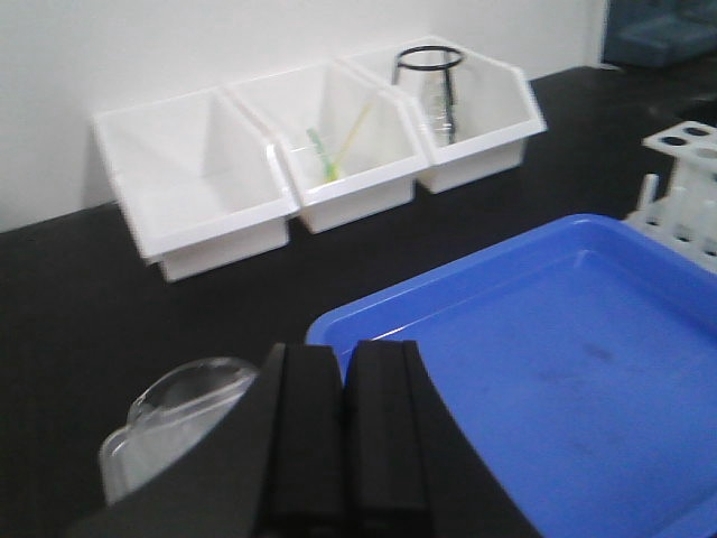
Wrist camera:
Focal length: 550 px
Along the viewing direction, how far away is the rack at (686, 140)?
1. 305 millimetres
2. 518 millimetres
2

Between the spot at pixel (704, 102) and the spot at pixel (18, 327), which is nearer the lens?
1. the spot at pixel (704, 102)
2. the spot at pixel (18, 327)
2

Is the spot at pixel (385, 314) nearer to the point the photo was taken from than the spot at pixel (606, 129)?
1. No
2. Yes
2

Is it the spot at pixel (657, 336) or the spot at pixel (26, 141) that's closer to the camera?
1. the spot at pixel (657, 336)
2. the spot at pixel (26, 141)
1

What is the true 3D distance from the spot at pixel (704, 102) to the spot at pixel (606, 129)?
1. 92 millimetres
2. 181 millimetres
2

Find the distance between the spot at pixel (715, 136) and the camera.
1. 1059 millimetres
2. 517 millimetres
2

